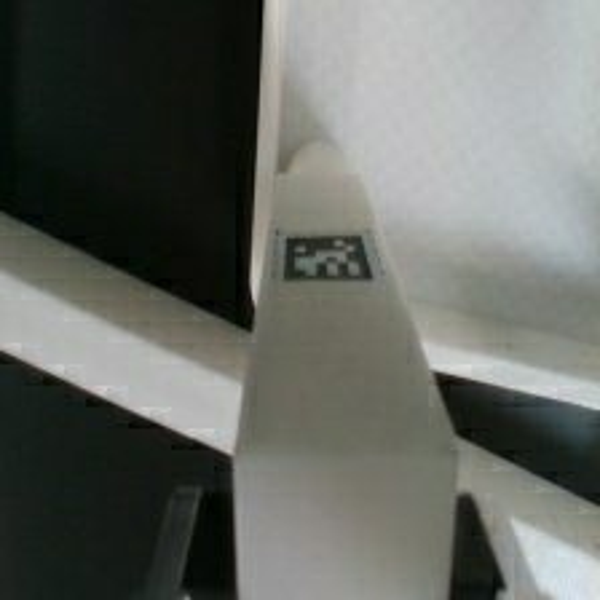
**How far is the point at (553,76) from me, looking through this camera? I need it in centimetres.**
The point at (553,76) sits about 17.3 centimeters away.

**depth from camera for the point at (196,250)
I need it in centimetres.**
It's about 19.4 centimeters away.

**For this image, is the point at (518,103) less than 24 centimeters away from the camera? (Y/N)**
Y

**Could you estimate how far the point at (542,46) is from the camera? I need it in centimetres.**
Roughly 17.1 centimeters.

**What's the depth of the point at (459,373) in this frame? I need it in centimetres.**
It's roughly 18.3 centimeters from the lens.

**From the camera, how far is the point at (154,242)? I need it in centimetres.**
The point at (154,242) sits about 19.4 centimeters away.

**For this image, is the point at (84,322) less than 9 centimeters away from the camera? (Y/N)**
N

